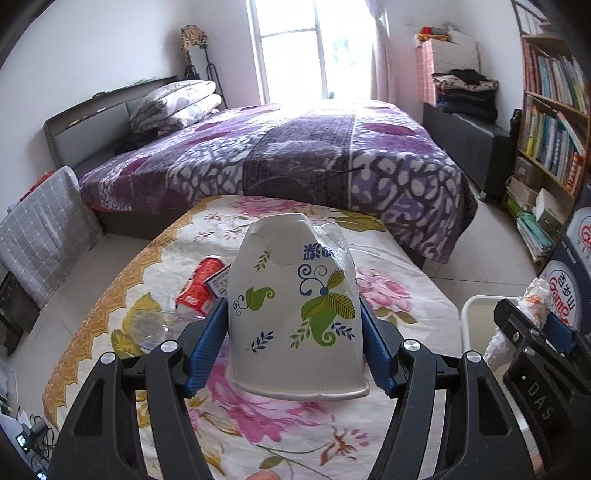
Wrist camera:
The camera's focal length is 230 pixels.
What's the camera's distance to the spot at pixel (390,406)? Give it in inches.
7.1 in from the camera.
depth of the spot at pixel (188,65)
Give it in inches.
The spot at pixel (188,65) sits about 65.4 in away.
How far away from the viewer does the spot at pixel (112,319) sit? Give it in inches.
The spot at pixel (112,319) sits about 11.5 in away.
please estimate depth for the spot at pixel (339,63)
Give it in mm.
1783 mm, roughly.
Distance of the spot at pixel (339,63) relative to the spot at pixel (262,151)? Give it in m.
I get 2.145 m.
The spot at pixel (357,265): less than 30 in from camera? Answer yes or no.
Yes
